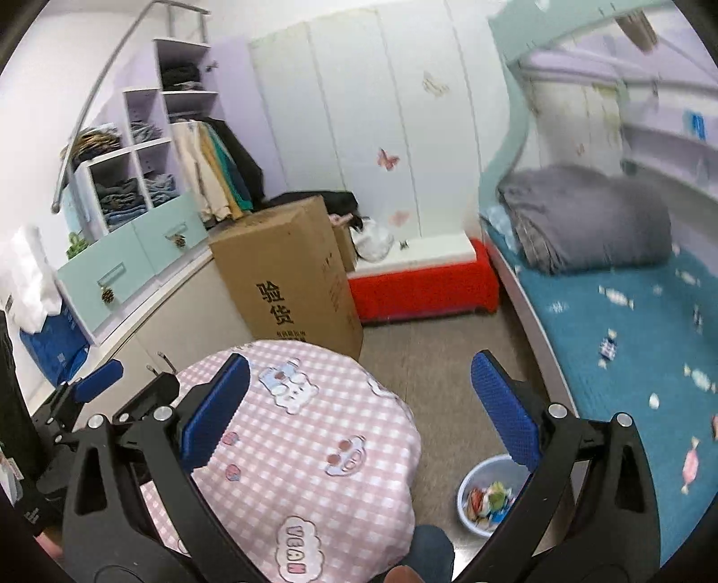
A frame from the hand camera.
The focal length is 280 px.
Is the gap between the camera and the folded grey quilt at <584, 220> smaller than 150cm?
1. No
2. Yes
2.
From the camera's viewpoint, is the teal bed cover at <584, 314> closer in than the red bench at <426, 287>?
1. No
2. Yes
2.
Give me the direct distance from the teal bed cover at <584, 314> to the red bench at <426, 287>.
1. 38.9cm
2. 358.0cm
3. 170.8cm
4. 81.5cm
4.
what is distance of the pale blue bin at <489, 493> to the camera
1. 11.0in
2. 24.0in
2.
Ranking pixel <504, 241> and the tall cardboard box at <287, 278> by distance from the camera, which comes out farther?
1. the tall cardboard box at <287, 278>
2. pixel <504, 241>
2.
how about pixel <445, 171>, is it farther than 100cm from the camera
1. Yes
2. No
1.
